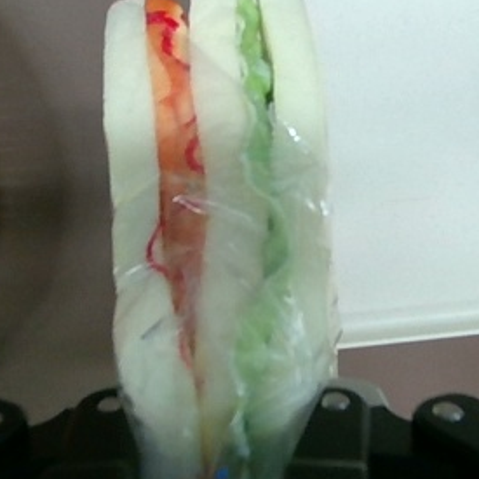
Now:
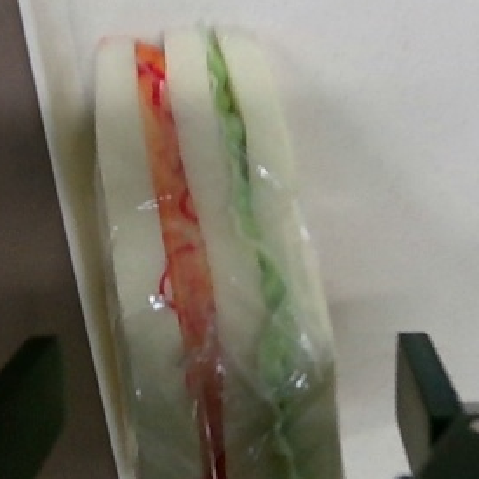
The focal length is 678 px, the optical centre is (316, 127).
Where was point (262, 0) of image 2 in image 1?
out of view
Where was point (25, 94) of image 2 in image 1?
hidden
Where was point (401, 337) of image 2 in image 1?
on the gripper
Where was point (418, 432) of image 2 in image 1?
on the gripper
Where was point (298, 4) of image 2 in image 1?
out of view
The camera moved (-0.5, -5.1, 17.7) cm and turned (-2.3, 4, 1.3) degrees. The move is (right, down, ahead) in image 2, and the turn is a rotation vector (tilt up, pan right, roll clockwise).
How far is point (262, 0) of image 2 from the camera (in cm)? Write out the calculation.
Match in image 1: out of view, so can't triangulate
Estimated depth ~ 20.4 cm
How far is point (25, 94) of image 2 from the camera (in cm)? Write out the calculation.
Match in image 1: hidden, so can't triangulate
Estimated depth ~ 20.9 cm
